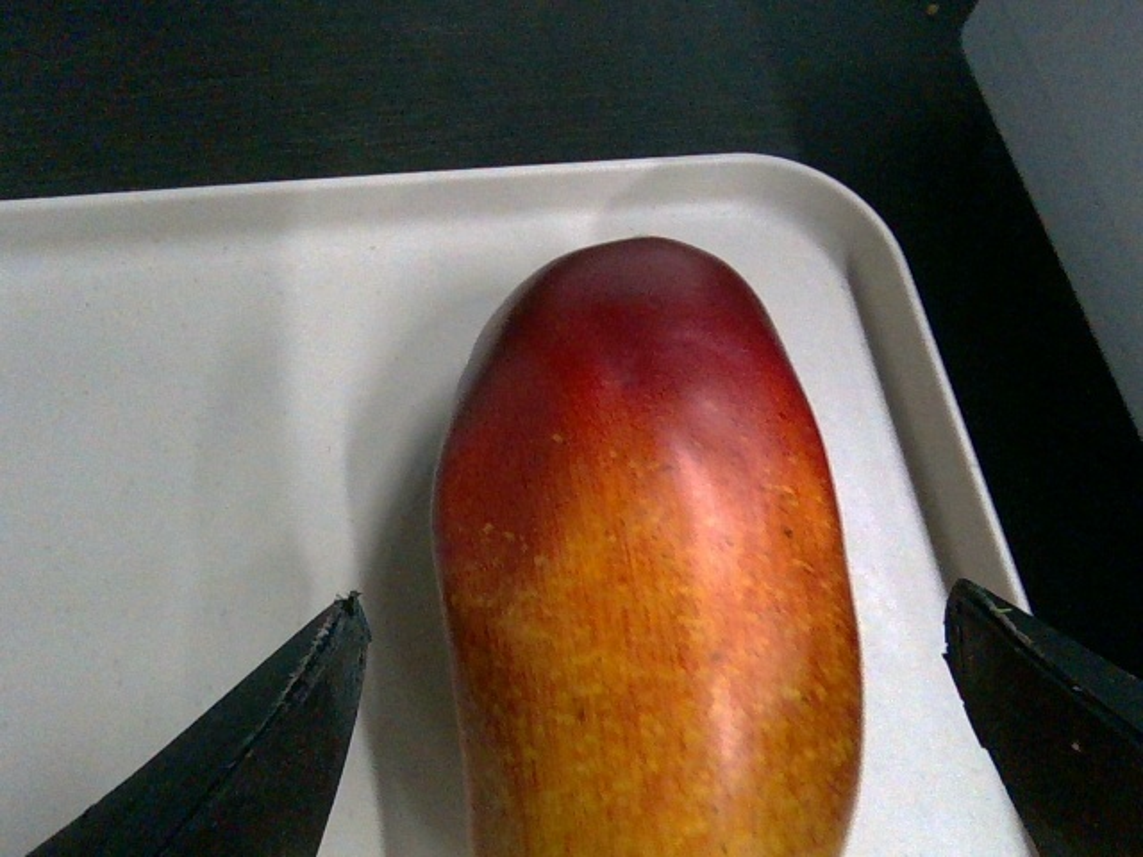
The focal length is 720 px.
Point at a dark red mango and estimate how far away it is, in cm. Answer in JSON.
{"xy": [643, 538], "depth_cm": 8.4}
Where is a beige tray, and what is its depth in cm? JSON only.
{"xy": [181, 357], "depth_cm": 15.1}
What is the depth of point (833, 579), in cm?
9.2
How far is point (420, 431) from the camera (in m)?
0.15
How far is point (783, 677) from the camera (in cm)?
8.3
